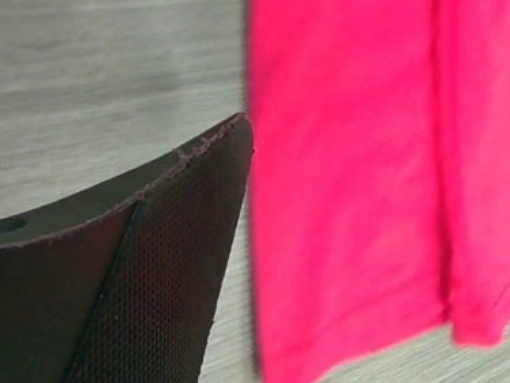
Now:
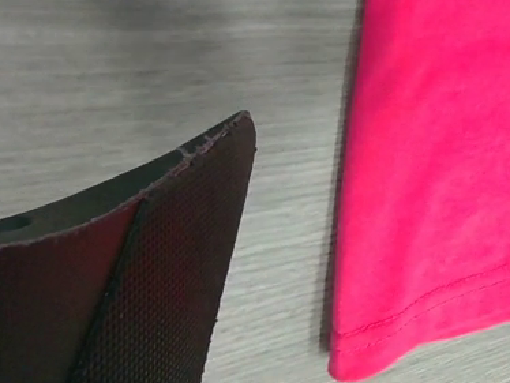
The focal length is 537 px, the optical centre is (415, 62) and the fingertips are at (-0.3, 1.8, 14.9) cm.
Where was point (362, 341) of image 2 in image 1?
[289, 361]
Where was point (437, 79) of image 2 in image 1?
[323, 127]
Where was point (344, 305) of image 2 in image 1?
[267, 330]
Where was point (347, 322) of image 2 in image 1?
[272, 345]
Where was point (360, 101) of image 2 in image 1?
[257, 152]
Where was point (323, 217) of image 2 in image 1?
[240, 250]
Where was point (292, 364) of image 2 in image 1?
out of view
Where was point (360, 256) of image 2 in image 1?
[277, 284]
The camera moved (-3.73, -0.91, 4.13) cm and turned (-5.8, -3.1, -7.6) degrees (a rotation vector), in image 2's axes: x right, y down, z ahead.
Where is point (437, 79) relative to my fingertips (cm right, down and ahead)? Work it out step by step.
In image 1: (323, 127)
Lens distortion: small
Without the rotation = (323, 127) rotated by (5.8, 3.1, 7.6) degrees = (349, 62)
Shift in x = 349 - 437 = -88 px
Pixels from centre = 349 - 415 = -66 px
Depth = (focal length * move right - pixels from centre * move ahead) / shift = (537 * (-3.73) - (-66) * 4.13) / (-88) = (-2003.01 - (-272.58)) / (-88) = -1730.43 / (-88) = 19.7 cm
Right of the camera = (x - centre x) * depth / focal length = (437 - 415) * 19.7 / 537 = 0.8 cm
Down from the camera = (y - centre y) * depth / focal length = (79 - 62) * 19.7 / 537 = 0.6 cm
Offset = (right, down, depth) - fingertips = (0.8, 0.6, 19.7) - (-0.3, 1.8, 14.9) = (1.1, -1.2, 4.8) cm
Is that point where the fingertips would close? no
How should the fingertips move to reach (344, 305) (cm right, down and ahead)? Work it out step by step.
In image 1: (267, 330)
Lens distortion: small
Without the rotation = (267, 330) rotated by (5.8, 3.1, 7.6) degrees = (275, 244)
Shift in x = 275 - 344 = -69 px
Pixels from centre = 275 - 415 = -140 px
Depth = (focal length * move right - pixels from centre * move ahead) / shift = (537 * (-3.73) - (-140) * 4.13) / (-69) = (-2003.01 - (-578.2)) / (-69) = -1424.81 / (-69) = 20.6 cm
Right of the camera = (x - centre x) * depth / focal length = (344 - 415) * 20.6 / 537 = -2.7 cm
Down from the camera = (y - centre y) * depth / focal length = (305 - 62) * 20.6 / 537 = 9.3 cm
Offset = (right, down, depth) - fingertips = (-2.7, 9.3, 20.6) - (-0.3, 1.8, 14.9) = (-2.4, 7.5, 5.7) cm
Is that point where the fingertips would close? no
